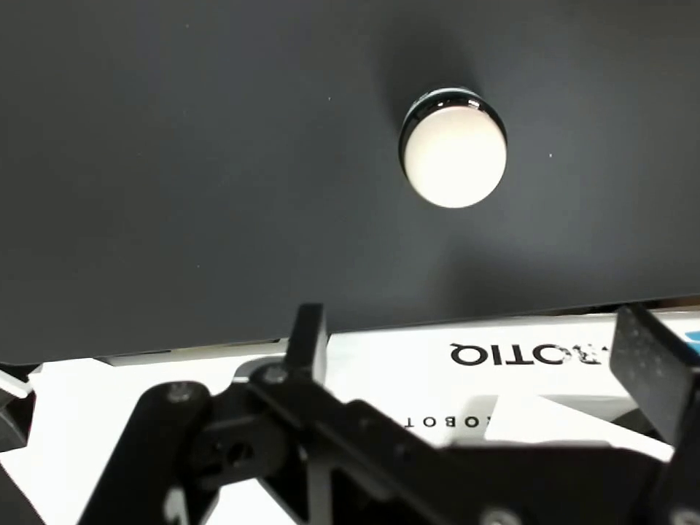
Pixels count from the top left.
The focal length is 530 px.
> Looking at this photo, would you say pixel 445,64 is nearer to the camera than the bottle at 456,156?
no
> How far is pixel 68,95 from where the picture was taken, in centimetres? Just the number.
41.3
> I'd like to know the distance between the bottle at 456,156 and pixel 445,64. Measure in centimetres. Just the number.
12.9
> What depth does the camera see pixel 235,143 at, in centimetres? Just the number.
40.9
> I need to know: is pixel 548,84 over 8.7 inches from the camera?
yes
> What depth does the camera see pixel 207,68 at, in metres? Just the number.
0.392
